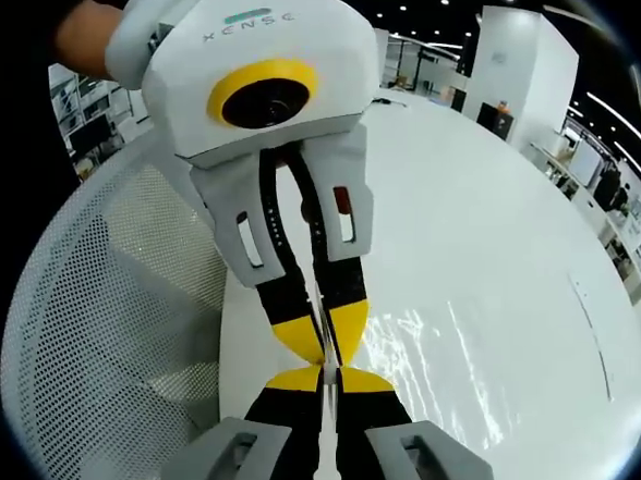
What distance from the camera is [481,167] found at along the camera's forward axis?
505mm

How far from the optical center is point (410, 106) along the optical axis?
95.9 cm

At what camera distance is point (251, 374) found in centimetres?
15.9

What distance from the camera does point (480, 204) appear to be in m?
0.362

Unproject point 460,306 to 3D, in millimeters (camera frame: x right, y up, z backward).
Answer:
(154, -71, -211)

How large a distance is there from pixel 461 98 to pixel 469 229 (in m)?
3.139

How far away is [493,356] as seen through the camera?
0.167 m

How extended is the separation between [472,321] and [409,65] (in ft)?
20.407

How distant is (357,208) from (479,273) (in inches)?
9.54

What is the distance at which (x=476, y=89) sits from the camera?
186.9 cm

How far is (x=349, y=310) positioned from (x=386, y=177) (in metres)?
0.319

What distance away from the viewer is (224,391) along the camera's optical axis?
0.478 feet

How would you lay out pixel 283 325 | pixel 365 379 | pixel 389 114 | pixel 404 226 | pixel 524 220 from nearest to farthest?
1. pixel 365 379
2. pixel 283 325
3. pixel 404 226
4. pixel 524 220
5. pixel 389 114

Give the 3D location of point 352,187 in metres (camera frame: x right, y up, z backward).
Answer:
(0.014, 0.023, -0.099)

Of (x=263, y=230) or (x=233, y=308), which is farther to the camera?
(x=233, y=308)

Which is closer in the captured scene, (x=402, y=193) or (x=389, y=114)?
(x=402, y=193)

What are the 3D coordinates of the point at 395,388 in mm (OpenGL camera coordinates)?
(62, -123, -155)

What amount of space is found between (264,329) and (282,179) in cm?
24.4

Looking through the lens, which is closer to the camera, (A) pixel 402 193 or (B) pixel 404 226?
(B) pixel 404 226

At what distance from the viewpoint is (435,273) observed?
0.242m

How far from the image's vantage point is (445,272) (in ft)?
0.798

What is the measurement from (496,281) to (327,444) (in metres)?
0.276

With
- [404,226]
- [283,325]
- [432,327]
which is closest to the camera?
[283,325]
